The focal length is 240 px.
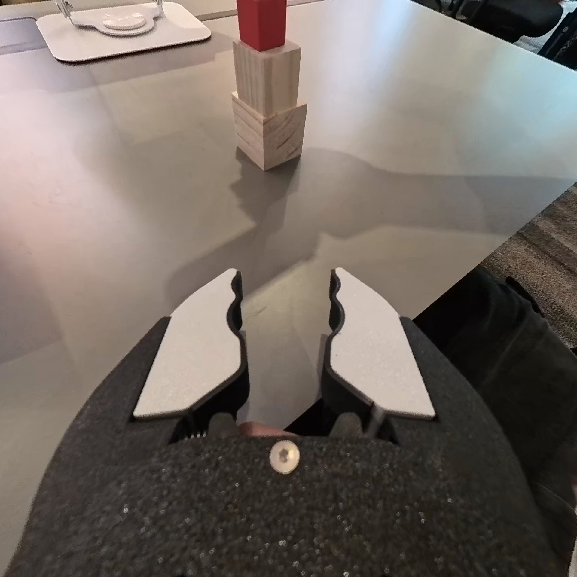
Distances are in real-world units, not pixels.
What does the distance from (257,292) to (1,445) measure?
166mm

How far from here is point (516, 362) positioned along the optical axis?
279 mm

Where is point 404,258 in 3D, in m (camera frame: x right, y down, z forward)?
(0.100, -0.026, 0.209)

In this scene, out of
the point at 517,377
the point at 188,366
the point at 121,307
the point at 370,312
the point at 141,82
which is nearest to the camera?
the point at 188,366

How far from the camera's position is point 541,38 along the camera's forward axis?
229.6 cm

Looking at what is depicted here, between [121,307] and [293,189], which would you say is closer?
[121,307]

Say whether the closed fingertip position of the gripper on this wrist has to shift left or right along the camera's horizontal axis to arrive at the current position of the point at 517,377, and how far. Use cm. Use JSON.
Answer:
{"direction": "right", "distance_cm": 25.8}

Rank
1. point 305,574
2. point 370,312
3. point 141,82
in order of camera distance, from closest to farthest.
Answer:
point 305,574 → point 370,312 → point 141,82

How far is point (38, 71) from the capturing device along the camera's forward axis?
0.31m

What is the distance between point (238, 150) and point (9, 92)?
0.947 feet

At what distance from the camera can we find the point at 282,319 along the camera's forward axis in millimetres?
177

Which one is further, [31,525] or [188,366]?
[188,366]

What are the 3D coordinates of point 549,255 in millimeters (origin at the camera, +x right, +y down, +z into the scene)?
(1265, -160, 1173)

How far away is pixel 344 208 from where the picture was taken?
0.23m

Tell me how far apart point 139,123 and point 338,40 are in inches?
14.69

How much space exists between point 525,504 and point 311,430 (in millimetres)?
121

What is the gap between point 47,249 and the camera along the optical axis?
0.19 m

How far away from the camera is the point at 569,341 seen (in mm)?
971

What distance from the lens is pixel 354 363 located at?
7.3cm

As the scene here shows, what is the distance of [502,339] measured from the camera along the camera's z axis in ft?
0.96

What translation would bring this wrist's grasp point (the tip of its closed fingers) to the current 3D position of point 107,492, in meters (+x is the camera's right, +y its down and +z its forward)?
(-0.032, 0.047, -0.099)

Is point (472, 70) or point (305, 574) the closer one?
point (305, 574)

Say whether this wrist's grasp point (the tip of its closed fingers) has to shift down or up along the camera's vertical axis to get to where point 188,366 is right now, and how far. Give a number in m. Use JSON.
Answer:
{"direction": "down", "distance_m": 0.033}

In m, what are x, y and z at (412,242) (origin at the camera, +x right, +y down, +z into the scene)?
(0.112, -0.041, 0.218)

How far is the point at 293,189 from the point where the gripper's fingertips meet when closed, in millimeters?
132

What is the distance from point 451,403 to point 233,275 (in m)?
0.09

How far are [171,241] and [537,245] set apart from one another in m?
1.67
